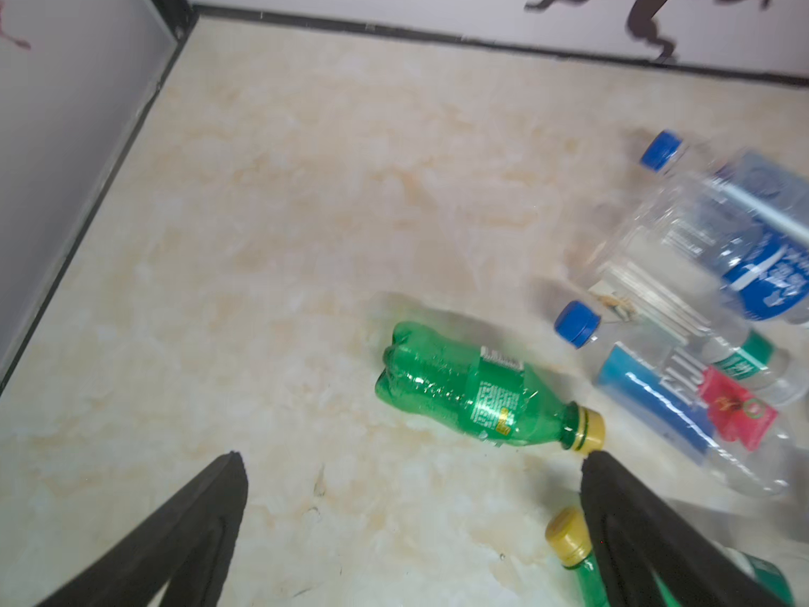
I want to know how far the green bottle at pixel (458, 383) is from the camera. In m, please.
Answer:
~0.25 metres
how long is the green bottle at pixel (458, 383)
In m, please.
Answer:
~0.16 metres
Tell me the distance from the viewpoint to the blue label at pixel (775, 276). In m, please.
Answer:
~0.27 metres
